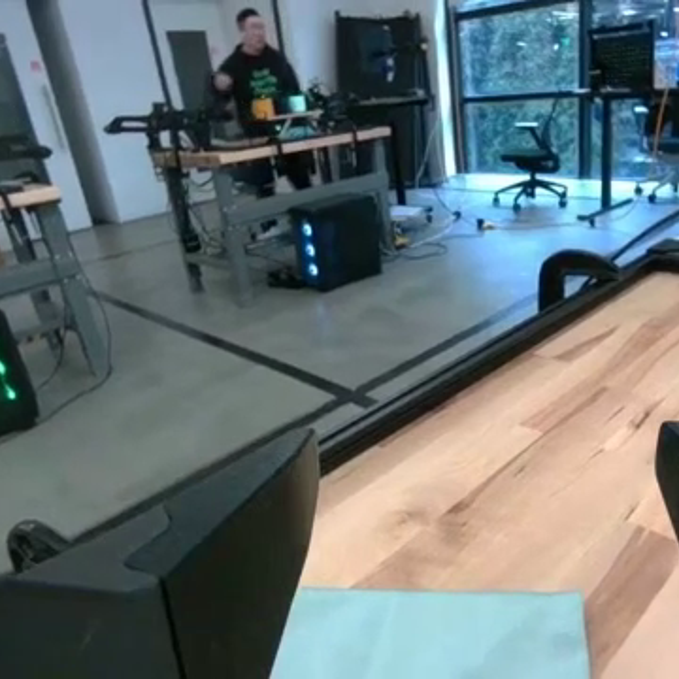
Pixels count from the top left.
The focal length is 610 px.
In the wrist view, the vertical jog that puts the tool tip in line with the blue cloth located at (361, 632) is 17.9 cm down.
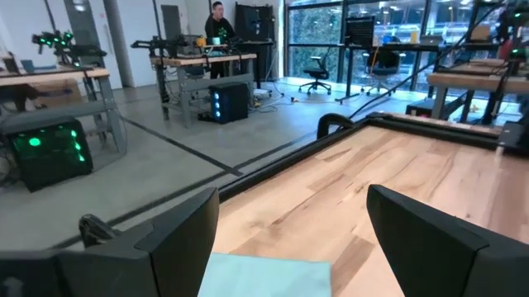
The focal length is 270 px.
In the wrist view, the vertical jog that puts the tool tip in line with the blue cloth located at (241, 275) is 17.6 cm down.
